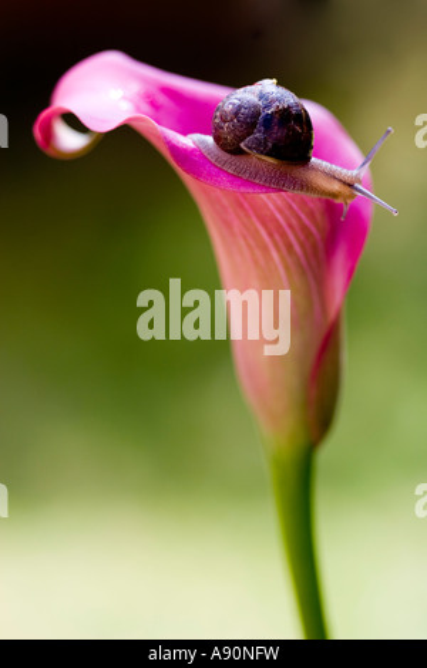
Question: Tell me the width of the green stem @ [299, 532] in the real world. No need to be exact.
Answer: About 8 millimeters.

